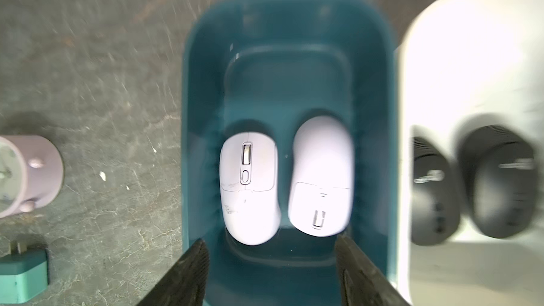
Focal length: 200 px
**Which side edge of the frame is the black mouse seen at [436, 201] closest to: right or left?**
right

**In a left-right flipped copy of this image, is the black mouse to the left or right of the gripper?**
left

